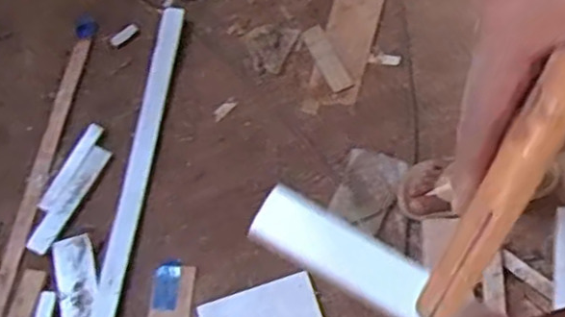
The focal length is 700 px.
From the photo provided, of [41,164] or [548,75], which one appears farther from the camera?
[41,164]

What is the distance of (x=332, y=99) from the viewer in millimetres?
1375

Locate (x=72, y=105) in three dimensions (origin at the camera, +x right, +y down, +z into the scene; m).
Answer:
(-0.412, -0.105, 1.378)

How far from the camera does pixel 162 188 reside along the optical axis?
131.6cm

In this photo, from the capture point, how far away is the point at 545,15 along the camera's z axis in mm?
255

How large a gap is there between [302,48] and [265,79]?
102 millimetres

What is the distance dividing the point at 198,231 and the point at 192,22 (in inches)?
17.62

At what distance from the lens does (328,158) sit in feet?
4.318

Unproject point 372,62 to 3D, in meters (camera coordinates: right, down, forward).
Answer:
(0.179, -0.192, 1.399)

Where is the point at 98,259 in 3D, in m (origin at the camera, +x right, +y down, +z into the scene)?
(-0.332, 0.183, 1.260)

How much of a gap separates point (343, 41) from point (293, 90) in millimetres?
153

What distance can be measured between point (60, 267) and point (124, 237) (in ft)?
0.407

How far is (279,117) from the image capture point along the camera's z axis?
1367mm

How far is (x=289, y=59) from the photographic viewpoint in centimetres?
141.9

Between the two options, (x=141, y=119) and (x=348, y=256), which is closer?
(x=348, y=256)

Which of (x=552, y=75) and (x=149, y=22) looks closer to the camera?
(x=552, y=75)

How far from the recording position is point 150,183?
4.351 feet

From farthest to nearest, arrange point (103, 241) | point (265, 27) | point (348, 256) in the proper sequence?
point (265, 27), point (103, 241), point (348, 256)

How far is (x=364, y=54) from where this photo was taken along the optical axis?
1.413 meters

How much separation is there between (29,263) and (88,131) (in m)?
0.274

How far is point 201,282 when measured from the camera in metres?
1.242

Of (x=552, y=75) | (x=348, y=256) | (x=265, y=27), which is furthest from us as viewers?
(x=265, y=27)

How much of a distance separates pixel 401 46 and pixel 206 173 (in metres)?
0.467
